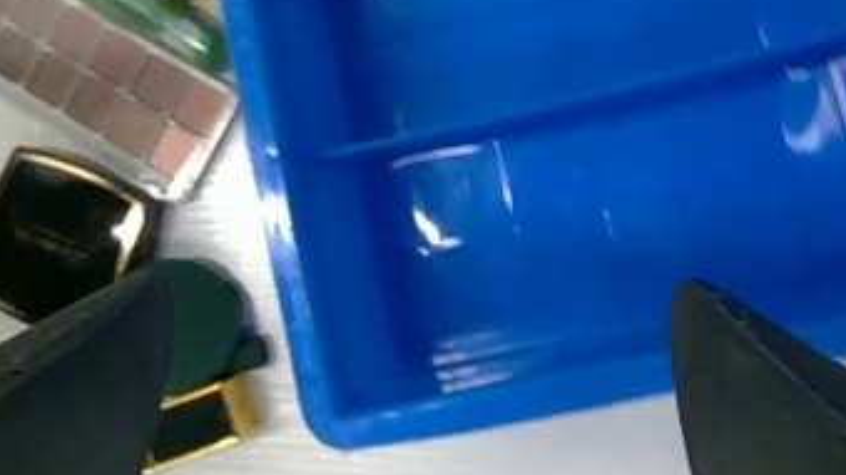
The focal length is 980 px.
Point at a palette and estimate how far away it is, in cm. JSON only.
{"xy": [153, 118], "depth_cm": 38.9}
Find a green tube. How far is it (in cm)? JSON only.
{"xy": [170, 21], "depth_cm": 37.8}
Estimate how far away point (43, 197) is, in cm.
38.1
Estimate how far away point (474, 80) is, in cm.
36.8
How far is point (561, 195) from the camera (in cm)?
36.1
